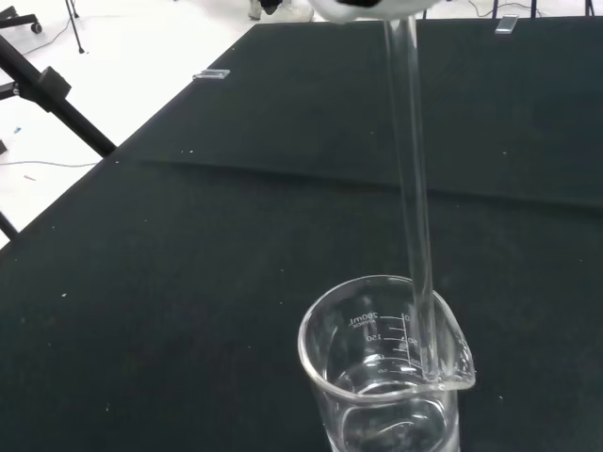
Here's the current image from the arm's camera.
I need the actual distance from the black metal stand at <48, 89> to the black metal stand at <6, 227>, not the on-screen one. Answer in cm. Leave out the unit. 56.2
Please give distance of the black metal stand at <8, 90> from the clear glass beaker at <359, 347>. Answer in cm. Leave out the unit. 48.2
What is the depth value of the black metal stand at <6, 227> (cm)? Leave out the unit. 105.1
